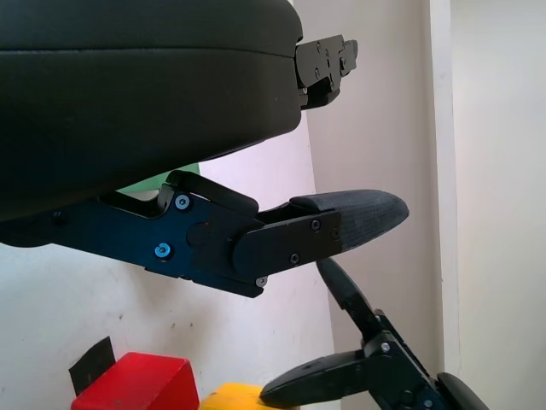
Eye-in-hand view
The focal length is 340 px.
what is distance of pixel (x=107, y=381) to the camera
Tell me briefly.
I'd say 18.8 centimetres.
